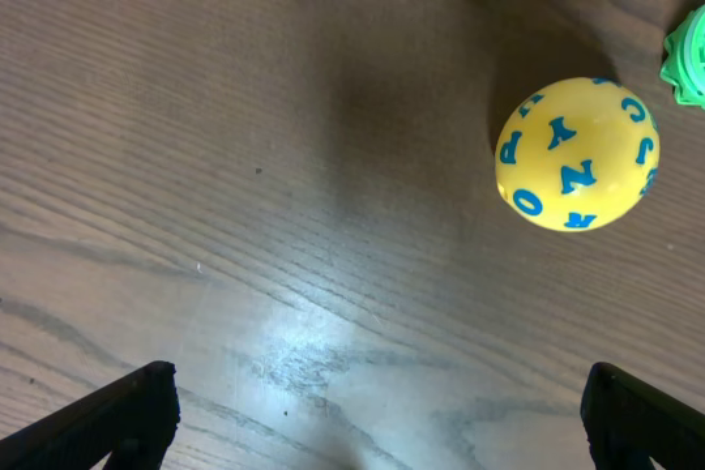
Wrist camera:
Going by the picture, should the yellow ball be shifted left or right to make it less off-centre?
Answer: left
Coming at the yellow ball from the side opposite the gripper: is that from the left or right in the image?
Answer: right
